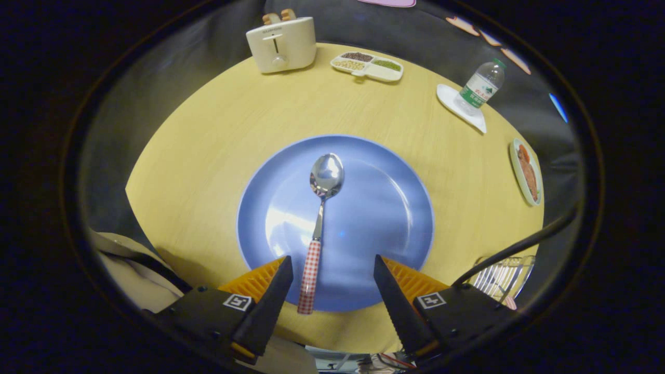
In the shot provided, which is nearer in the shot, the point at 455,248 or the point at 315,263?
the point at 315,263

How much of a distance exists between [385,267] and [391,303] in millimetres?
41

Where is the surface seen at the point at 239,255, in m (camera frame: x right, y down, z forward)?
(-0.121, 0.089, 0.176)

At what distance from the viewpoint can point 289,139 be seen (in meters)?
0.22

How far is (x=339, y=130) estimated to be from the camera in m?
0.23

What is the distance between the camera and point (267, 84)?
0.870 ft

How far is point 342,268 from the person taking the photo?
0.17 m

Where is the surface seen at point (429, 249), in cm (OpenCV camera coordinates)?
(9.9, 6.7, 15.1)

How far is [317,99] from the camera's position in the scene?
0.24 meters

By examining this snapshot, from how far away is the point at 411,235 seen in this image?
172 mm

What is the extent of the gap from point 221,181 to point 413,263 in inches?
10.80

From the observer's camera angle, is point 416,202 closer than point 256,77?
Yes

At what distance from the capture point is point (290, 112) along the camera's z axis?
0.777ft

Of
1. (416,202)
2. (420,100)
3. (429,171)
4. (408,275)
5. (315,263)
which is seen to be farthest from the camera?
(420,100)

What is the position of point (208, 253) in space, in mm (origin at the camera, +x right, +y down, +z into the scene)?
(-180, 97, 175)

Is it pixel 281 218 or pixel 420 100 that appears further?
pixel 420 100

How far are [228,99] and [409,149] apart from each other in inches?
14.94

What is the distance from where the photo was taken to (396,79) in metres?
0.26

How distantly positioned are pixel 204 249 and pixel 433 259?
12.27 inches

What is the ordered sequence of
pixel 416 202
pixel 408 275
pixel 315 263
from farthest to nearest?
1. pixel 416 202
2. pixel 315 263
3. pixel 408 275

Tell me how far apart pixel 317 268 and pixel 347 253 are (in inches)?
1.51

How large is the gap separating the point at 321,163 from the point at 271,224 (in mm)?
96

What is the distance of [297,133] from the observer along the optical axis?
225 millimetres
